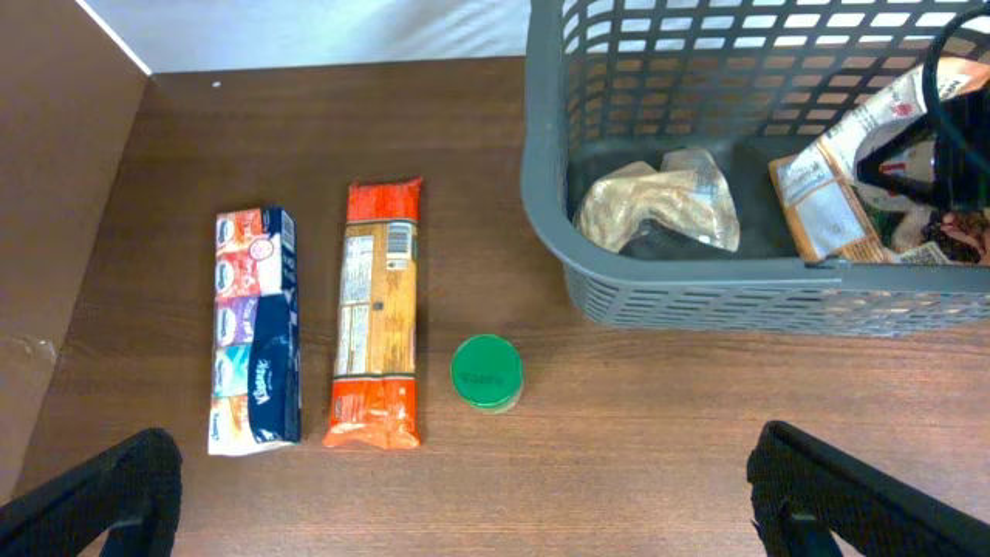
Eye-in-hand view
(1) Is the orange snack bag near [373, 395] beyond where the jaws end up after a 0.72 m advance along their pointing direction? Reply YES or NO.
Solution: NO.
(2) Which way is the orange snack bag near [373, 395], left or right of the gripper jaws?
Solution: Left.
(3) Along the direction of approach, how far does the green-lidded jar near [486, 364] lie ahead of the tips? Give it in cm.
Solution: 31.0 cm.
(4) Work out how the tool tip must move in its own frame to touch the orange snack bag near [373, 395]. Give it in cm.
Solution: 12.5 cm left, then 25.9 cm down, then 33.7 cm forward.
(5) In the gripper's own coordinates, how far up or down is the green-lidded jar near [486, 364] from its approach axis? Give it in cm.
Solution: 20.0 cm down.
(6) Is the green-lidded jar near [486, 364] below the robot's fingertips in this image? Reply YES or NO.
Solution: NO.
